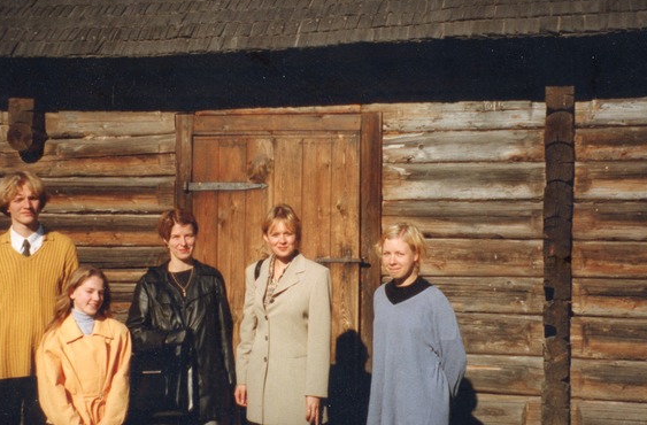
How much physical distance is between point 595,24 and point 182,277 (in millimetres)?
3039

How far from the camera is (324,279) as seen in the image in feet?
12.8

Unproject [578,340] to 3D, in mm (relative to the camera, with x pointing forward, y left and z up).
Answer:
(5178, -1847, -929)

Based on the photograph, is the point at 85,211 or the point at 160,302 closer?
the point at 160,302

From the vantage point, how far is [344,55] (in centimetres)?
515

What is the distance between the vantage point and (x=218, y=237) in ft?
18.1

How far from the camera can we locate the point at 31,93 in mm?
5676

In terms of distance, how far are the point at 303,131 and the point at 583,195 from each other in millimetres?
2105

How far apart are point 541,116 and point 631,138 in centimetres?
64

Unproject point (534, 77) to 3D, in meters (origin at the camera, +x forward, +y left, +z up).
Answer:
(5.21, -1.53, 0.97)

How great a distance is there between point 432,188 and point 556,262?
1035 millimetres

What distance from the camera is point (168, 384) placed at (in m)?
3.86

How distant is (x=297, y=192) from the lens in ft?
17.8

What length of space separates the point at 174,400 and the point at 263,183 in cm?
208

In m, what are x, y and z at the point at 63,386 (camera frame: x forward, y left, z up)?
(3.60, 1.33, -0.89)

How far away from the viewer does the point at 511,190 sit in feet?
17.2

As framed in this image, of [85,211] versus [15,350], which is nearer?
[15,350]

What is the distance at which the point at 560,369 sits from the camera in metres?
4.95

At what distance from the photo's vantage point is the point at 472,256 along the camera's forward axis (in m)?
5.30

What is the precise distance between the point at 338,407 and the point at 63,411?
2342 millimetres
